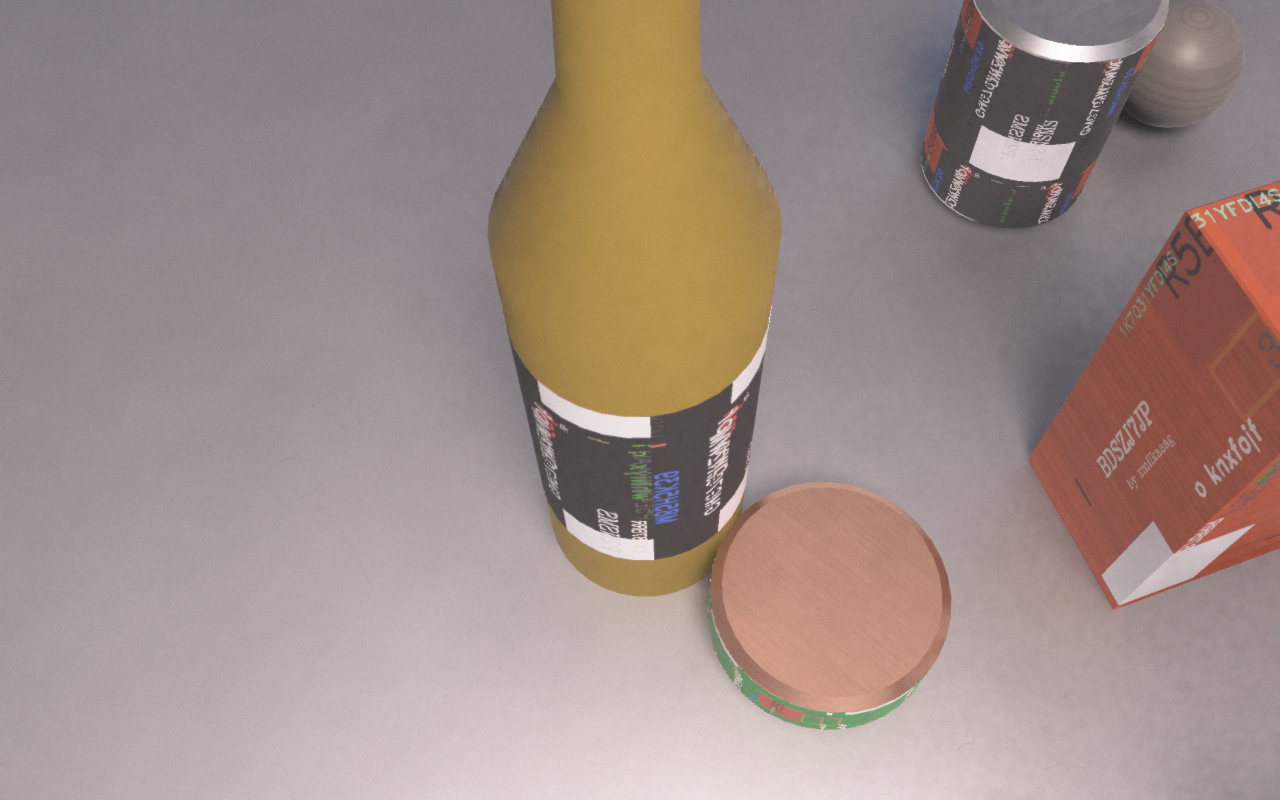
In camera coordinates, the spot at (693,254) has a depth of 27.4 cm.
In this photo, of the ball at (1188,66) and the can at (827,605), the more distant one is the ball.
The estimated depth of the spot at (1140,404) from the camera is 38.2 cm.
